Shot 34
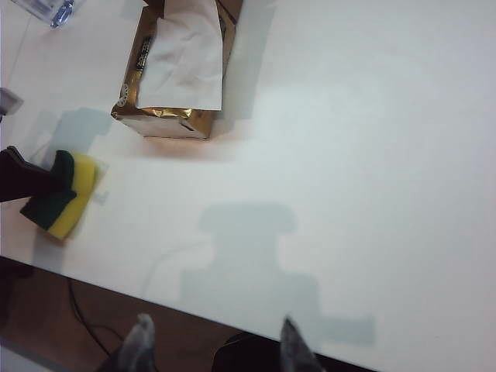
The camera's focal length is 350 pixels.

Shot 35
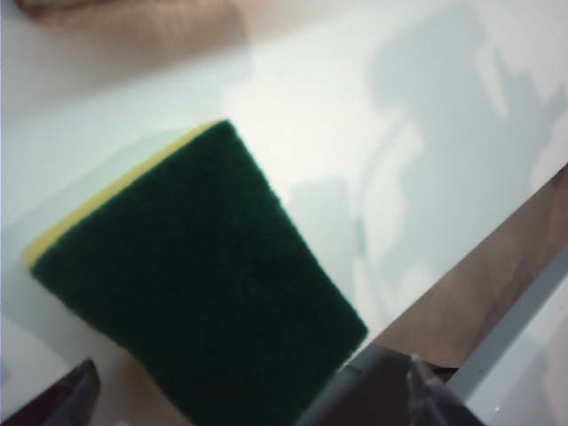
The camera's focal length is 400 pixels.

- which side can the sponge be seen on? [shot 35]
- Left.
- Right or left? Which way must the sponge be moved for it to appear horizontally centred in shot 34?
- Right.
